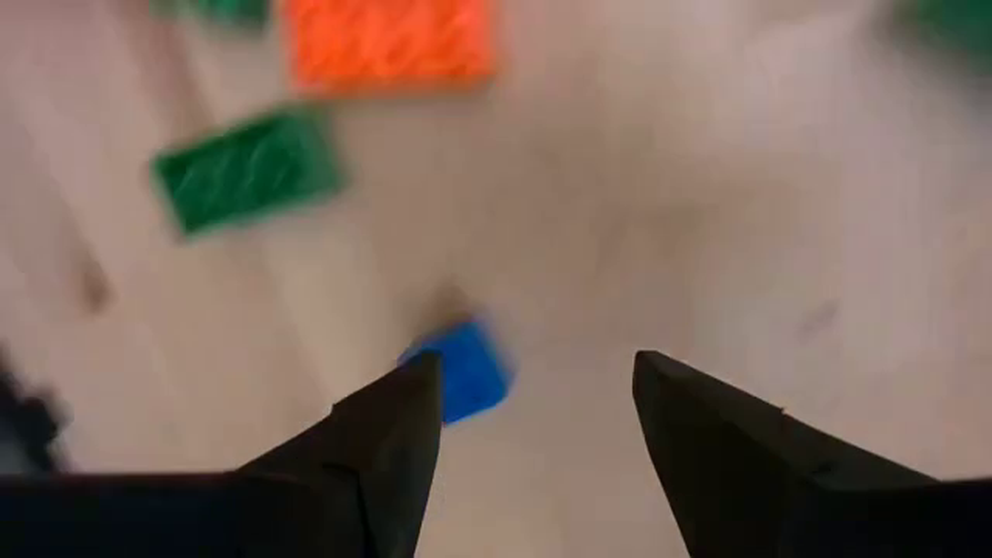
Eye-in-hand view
Question: From the camera's view, to catch the blue block @ (473,369) before it topples sideways into the green block @ (259,169), put the support on its right or left side?
Answer: Left

Question: Taking image rows numbered from the bottom, is the row of the orange block @ (366,44) minus the row of the green block @ (259,169) positive or negative?
Answer: Positive

Question: If I flick the green block @ (259,169) sideways toward whichever left-or-right border of the image is farthest, does it go right or left?
Answer: Right

